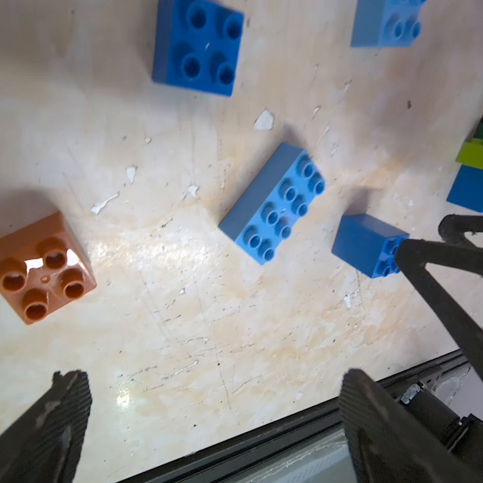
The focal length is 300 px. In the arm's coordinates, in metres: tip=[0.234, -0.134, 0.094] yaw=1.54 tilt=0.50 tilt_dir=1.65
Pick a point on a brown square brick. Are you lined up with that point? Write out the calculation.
Brown square brick: pixel (38, 269)
Going straight down, the gripper lands at: (134, 257)
Offset right in the picture ≈ -0.044 m
Offset up in the picture ≈ 0.017 m (as if seen from straight overhead; perspective puts the point's pixel below the landing spot)
Picture right, in the arm's axes = (cos(yaw), sin(yaw)) = (cos(1.54), sin(1.54)) = (0.031, 1.000)
Picture up, in the arm's axes = (-sin(yaw), cos(yaw)) = (-1.000, 0.031)
Move = offset right * picture right + offset up * picture up = -0.044 * (0.031, 1.000) + 0.017 * (-1.000, 0.031) = (-0.018, -0.043) m
Goal = tip + move = (0.234, -0.134) + (-0.018, -0.043) = (0.216, -0.177) m
Distance to move = sqrt((-0.018)^2 + (-0.043)^2) = 0.047 m
Lined up (within 0.02 m)? 0.047 >= 0.02, so no
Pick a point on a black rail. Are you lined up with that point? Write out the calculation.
Black rail: pixel (243, 445)
Going straight down, the gripper lands at: (134, 257)
Offset right in the picture ≈ 0.085 m
Offset up in the picture ≈ -0.225 m
Picture right, in the arm's axes = (cos(yaw), sin(yaw)) = (cos(1.54), sin(1.54)) = (0.031, 1.000)
Picture up, in the arm's axes = (-sin(yaw), cos(yaw)) = (-1.000, 0.031)
Move = offset right * picture right + offset up * picture up = 0.085 * (0.031, 1.000) + (-0.225) * (-1.000, 0.031) = (0.228, 0.078) m
Goal = tip + move = (0.234, -0.134) + (0.228, 0.078) = (0.462, -0.056) m
Distance to move = sqrt(0.228^2 + 0.078^2) = 0.241 m
Lined up (within 0.02 m)? 0.241 >= 0.02, so no
